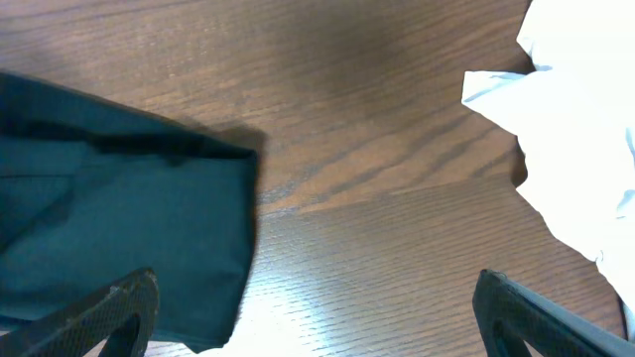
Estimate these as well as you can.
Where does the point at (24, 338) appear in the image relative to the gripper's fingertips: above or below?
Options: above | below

below

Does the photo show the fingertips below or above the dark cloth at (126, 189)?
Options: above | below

below

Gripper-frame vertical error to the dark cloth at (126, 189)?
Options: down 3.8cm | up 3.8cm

down 3.8cm

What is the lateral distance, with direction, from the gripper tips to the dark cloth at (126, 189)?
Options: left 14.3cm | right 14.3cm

left 14.3cm

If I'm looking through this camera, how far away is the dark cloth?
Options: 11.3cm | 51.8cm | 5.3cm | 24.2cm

24.2cm

